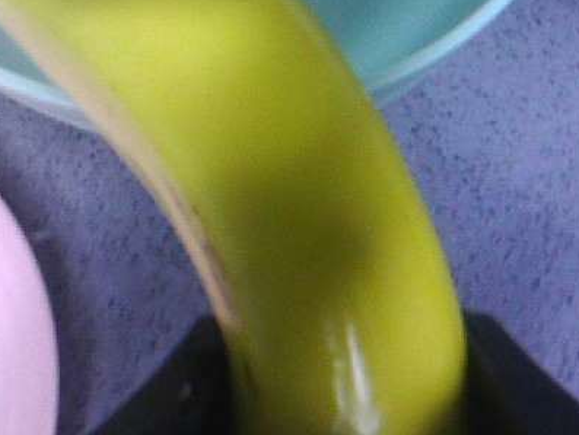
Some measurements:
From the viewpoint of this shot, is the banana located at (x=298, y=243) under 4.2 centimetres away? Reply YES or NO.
NO
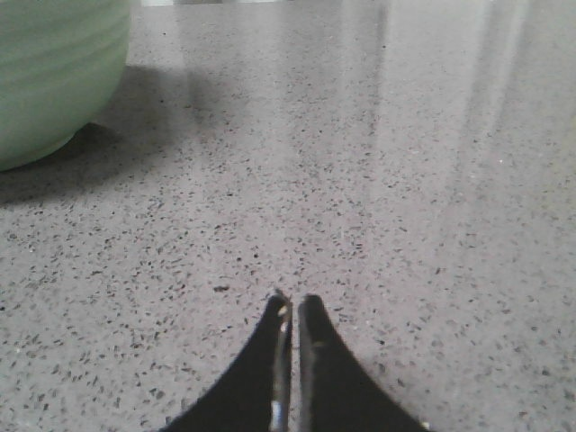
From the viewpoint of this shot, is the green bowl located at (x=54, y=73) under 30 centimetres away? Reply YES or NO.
YES
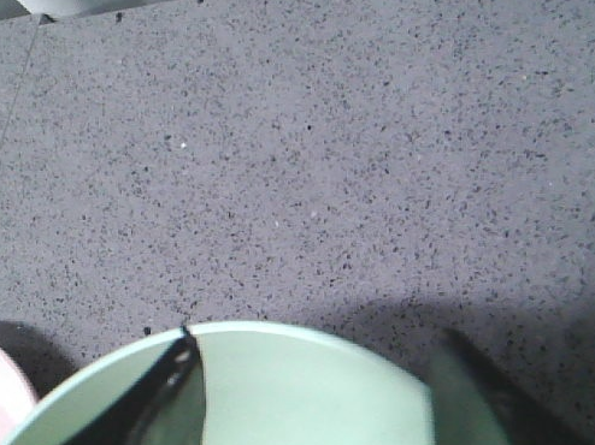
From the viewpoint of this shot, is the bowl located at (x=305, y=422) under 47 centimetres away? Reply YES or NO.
YES
